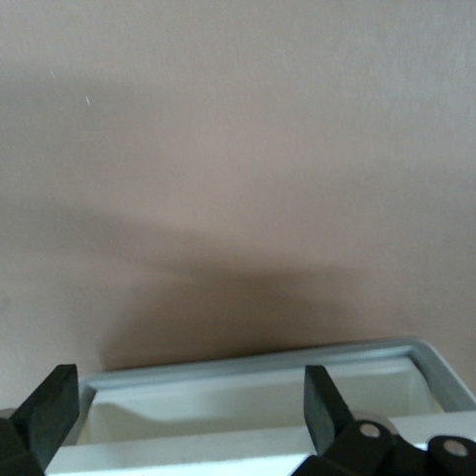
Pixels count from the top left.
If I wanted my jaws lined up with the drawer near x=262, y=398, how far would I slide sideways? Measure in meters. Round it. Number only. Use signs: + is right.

+0.05

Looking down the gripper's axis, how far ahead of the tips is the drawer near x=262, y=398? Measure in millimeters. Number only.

130

